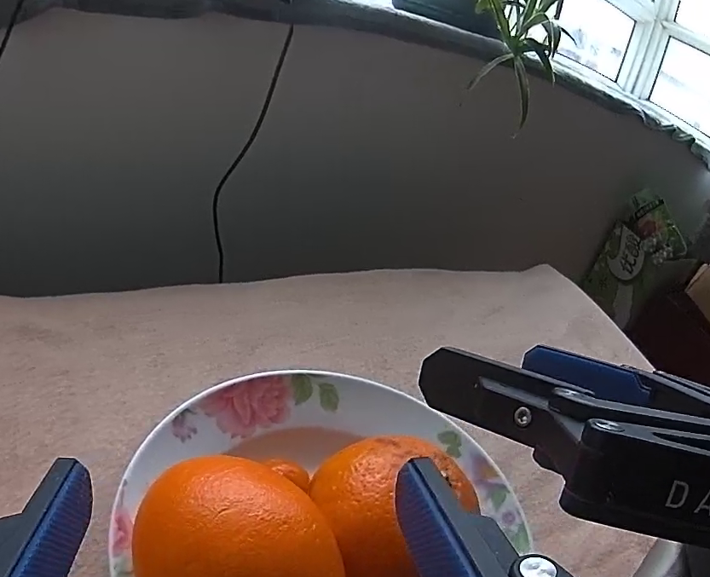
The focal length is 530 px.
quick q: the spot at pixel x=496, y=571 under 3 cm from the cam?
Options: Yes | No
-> No
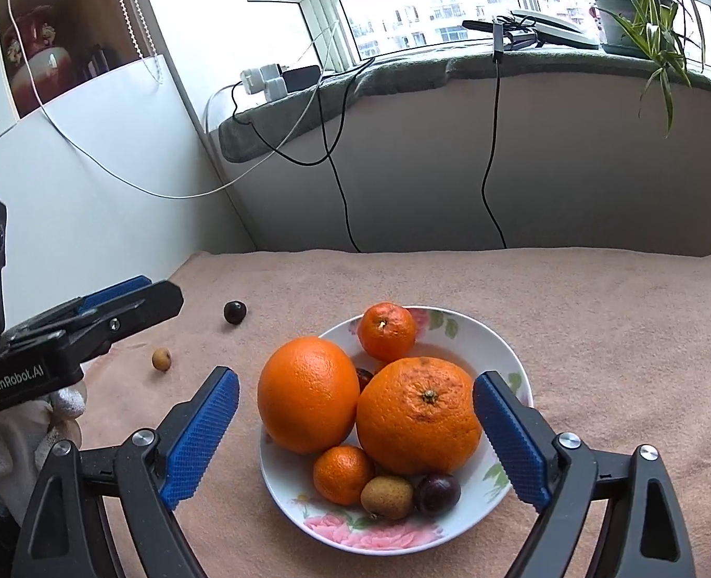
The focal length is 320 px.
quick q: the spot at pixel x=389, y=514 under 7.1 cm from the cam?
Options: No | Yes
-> No
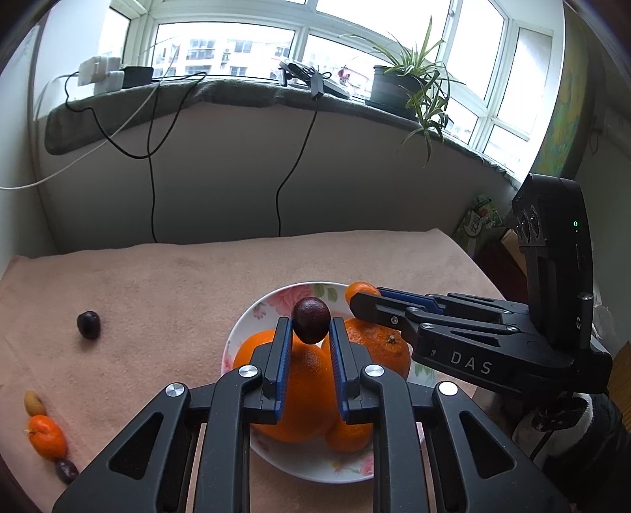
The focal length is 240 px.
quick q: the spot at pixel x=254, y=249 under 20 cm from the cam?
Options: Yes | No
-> No
